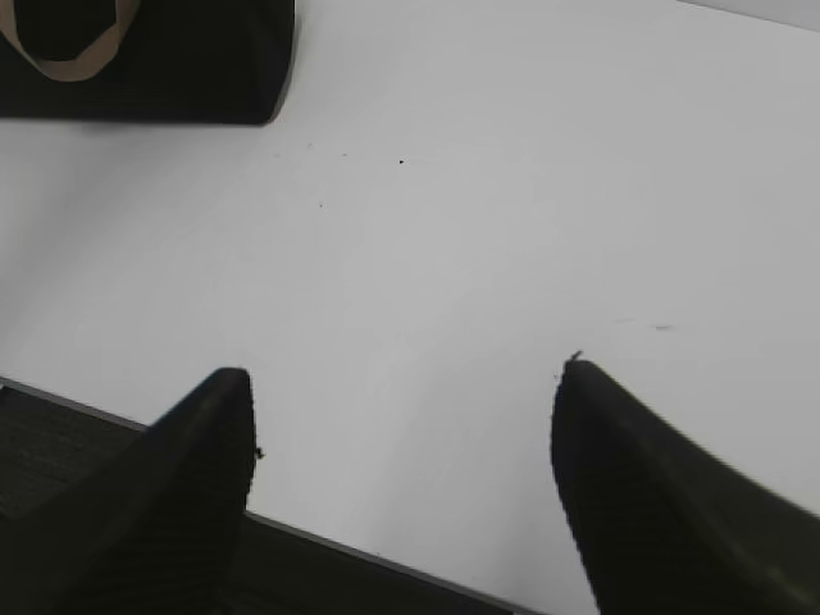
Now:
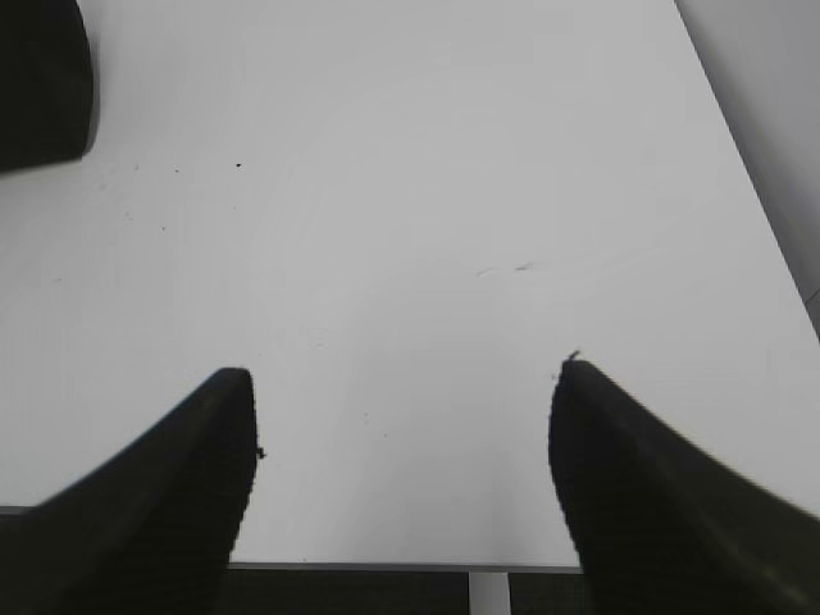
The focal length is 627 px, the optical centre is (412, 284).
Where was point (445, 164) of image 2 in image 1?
[603, 205]
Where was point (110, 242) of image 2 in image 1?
[273, 208]
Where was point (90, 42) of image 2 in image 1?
[296, 21]
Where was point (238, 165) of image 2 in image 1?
[401, 162]
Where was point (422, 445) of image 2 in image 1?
[516, 480]
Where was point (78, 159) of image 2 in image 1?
[263, 126]
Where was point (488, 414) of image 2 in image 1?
hidden
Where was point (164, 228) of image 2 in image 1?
[322, 206]
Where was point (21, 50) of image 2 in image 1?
[241, 18]
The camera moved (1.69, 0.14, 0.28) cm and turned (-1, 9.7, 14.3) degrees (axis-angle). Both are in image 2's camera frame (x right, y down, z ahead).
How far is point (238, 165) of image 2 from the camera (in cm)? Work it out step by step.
In image 1: (401, 162)
Lens distortion: small
Without the rotation = (401, 162) rotated by (1, -9.7, -14.3) degrees = (262, 168)
Parallax in x = 262 - 238 = 24 px
Pixels from centre = 262 - 412 = -150 px
Depth = (focal length * move right - pixels from centre * move ahead) / parallax = (627 * 1.69 - (-150) * 0.28) / 24 = (1059.63 - (-42)) / 24 = 1101.63 / 24 = 45.9 cm
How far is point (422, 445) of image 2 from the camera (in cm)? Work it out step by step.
In image 1: (516, 480)
Lens distortion: small
Without the rotation = (516, 480) rotated by (1, -9.7, -14.3) degrees = (452, 447)
Parallax in x = 452 - 422 = 30 px
Pixels from centre = 452 - 412 = 40 px
Depth = (focal length * move right - pixels from centre * move ahead) / parallax = (627 * 1.69 - 40 * 0.28) / 30 = (1059.63 - 11.2) / 30 = 1048.43 / 30 = 34.9 cm
